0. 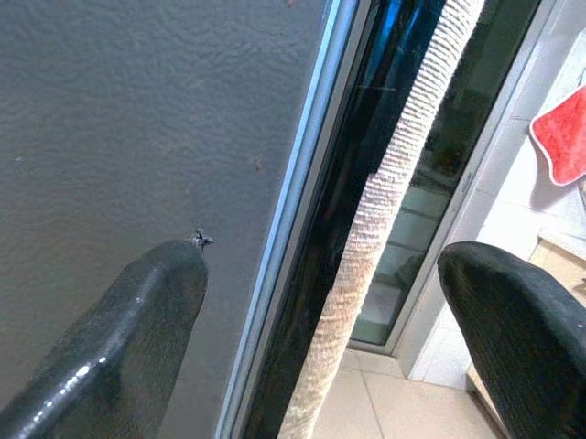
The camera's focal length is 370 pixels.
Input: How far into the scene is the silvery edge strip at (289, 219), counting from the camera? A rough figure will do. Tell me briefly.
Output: 12 cm from the camera.
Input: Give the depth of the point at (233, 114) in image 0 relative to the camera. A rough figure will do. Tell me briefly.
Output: It's about 11 cm away.
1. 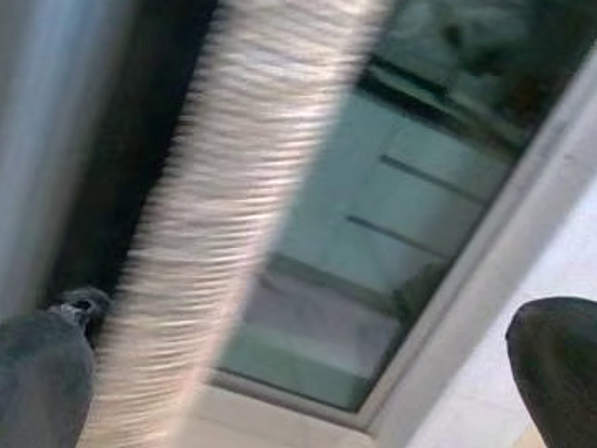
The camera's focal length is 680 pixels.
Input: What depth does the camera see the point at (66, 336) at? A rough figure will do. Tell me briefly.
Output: About 8 cm.
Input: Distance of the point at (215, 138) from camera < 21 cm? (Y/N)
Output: Y
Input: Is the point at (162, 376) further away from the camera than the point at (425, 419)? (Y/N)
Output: N
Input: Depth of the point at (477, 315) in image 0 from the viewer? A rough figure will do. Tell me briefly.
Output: I'd estimate 8 cm.
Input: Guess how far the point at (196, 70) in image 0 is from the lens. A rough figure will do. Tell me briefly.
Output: Around 10 cm.
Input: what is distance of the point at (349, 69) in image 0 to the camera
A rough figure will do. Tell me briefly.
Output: Somewhere near 10 cm.
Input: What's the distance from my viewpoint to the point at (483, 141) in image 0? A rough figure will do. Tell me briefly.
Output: Its depth is about 114 cm.
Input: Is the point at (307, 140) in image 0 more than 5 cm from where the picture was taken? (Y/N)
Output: Y
